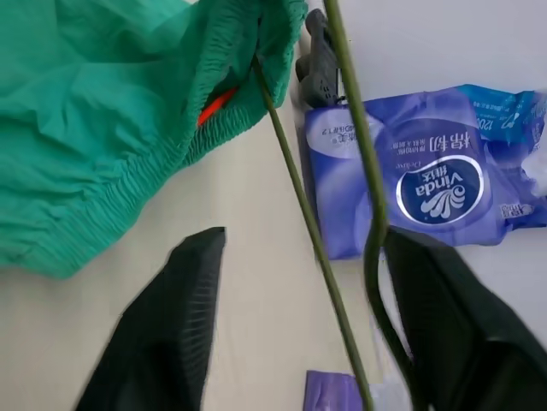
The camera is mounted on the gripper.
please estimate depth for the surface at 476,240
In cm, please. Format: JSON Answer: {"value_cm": 46.6}
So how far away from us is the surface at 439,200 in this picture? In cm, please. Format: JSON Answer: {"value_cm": 47.7}
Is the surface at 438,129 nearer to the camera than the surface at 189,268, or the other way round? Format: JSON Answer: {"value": "surface at 189,268"}
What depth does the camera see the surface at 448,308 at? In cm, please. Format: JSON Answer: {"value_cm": 6.4}
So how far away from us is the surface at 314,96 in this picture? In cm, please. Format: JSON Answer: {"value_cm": 53.7}
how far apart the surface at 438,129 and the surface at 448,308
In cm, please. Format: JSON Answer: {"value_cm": 48.6}
